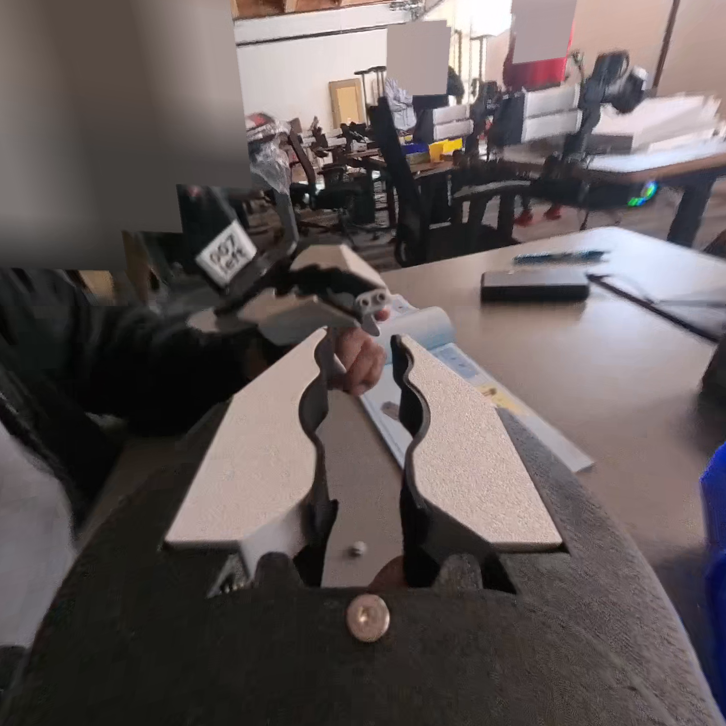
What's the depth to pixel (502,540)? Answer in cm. 6.4
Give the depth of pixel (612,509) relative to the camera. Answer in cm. 23.0
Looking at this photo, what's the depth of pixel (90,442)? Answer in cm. 32.2
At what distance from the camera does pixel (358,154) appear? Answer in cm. 372.8
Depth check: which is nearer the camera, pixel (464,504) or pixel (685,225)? pixel (464,504)
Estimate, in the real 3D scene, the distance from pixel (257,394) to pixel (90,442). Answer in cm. 31.4
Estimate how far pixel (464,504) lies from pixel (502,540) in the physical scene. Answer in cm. 0.9
